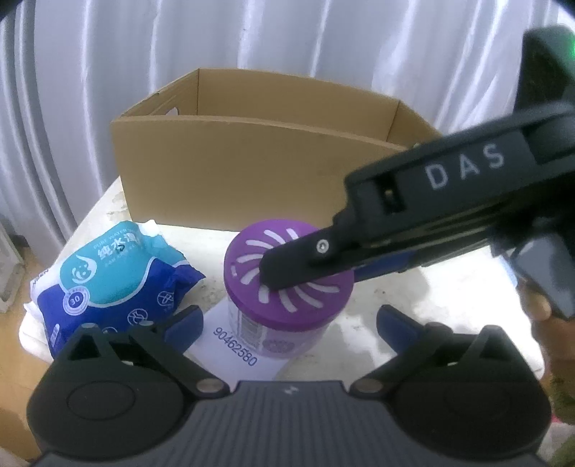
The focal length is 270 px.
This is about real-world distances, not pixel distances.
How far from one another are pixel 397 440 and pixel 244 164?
220mm

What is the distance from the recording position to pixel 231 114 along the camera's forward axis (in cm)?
45.5

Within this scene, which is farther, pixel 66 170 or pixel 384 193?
pixel 66 170

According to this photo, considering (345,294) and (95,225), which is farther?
(95,225)

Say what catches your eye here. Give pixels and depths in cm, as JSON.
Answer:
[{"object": "open cardboard box", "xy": [252, 172], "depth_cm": 22.9}, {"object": "purple slotted lid", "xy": [275, 312], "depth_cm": 13.1}]

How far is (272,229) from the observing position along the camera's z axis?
0.524ft

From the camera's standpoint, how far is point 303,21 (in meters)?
0.419

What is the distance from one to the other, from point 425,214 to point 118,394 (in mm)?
89

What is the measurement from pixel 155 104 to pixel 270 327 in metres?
0.291

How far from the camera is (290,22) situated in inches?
16.48

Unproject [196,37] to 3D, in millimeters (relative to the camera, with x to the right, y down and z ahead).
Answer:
(-200, -454, 434)

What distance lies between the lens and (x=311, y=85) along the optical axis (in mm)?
426

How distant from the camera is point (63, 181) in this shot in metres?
0.523

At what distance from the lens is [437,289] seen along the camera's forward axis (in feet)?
0.935

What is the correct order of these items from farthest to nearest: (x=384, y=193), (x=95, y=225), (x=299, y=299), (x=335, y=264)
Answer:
(x=95, y=225), (x=299, y=299), (x=335, y=264), (x=384, y=193)

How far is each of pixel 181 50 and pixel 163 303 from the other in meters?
0.572

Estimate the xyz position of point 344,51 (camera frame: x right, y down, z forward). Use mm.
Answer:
(124, -426, 472)

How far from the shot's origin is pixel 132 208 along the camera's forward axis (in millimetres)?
253
